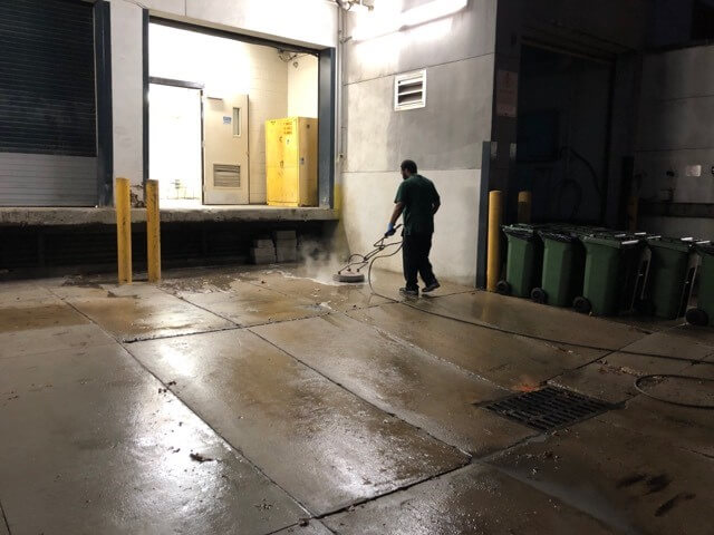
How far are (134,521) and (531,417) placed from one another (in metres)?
2.70

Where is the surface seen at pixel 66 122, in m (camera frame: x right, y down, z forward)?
(-4.38, -2.19, 8.83)

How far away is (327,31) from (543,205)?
5234 mm

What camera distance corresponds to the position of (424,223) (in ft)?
25.4

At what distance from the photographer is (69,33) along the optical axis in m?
8.73

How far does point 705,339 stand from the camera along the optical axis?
20.1ft

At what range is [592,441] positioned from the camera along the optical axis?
3.80 m

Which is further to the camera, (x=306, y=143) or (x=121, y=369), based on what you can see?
(x=306, y=143)

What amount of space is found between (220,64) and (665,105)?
859 centimetres

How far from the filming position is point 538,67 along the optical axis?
11320 mm

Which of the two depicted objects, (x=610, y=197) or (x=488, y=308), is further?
(x=610, y=197)

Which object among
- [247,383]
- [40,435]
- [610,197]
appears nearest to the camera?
[40,435]

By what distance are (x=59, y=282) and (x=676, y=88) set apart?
10297 mm

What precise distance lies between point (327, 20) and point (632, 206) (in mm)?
6397

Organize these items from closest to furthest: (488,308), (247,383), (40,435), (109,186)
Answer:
(40,435) < (247,383) < (488,308) < (109,186)

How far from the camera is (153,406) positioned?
4.05 metres

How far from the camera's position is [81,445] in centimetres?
344

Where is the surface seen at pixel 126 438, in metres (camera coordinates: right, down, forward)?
(-1.40, 1.04, 3.55)

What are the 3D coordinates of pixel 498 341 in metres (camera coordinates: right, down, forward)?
(1.44, 0.76, 5.99)

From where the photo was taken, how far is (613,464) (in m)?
3.49

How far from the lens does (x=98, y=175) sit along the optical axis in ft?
29.5

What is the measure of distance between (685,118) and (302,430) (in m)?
9.06

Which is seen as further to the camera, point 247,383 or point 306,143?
point 306,143
